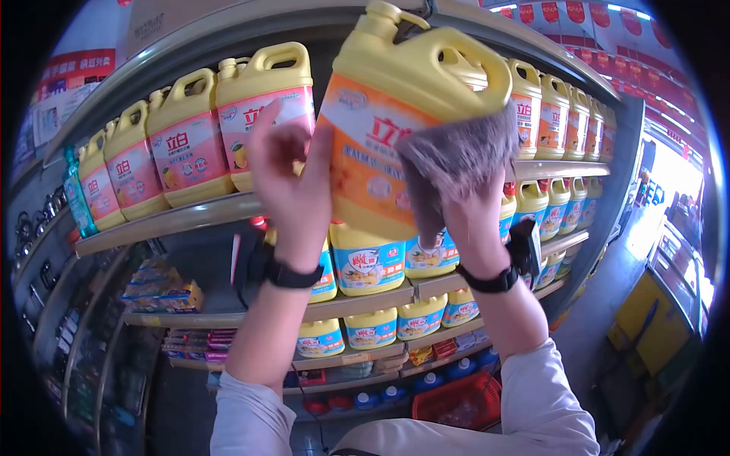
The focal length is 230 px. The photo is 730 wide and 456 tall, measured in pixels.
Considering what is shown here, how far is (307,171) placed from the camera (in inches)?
7.54

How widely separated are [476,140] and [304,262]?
18.8 centimetres

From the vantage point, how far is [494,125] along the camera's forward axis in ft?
0.451

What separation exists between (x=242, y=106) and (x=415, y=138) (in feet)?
0.836

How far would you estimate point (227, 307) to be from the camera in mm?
488

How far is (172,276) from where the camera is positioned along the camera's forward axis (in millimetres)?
493

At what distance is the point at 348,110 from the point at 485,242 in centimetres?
16.6

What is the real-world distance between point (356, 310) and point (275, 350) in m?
0.329

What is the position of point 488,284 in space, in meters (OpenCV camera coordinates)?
(0.134, 0.061, 0.218)

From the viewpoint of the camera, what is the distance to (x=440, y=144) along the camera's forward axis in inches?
5.67

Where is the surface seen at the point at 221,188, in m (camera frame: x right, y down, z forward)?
(-0.230, -0.063, 0.325)

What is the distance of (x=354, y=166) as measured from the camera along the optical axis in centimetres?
20.1

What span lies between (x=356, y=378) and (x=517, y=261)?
84.3 centimetres

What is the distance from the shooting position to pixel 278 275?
0.731 ft

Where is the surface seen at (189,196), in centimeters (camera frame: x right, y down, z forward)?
(-29.9, -5.4, 31.9)

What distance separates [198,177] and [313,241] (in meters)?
0.244

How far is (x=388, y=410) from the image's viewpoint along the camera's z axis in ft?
3.480

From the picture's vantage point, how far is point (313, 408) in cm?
91.1
